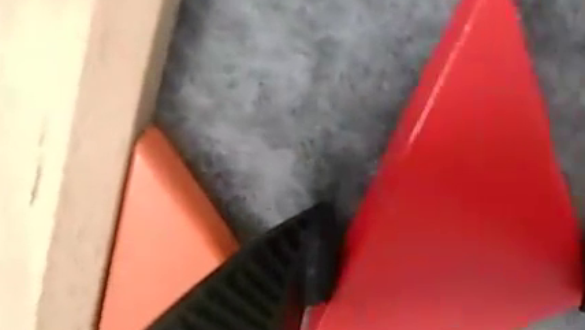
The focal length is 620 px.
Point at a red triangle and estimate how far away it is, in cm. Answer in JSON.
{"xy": [464, 254], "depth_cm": 11.1}
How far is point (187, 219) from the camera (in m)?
0.109
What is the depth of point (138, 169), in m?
0.106
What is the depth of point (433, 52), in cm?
10.4
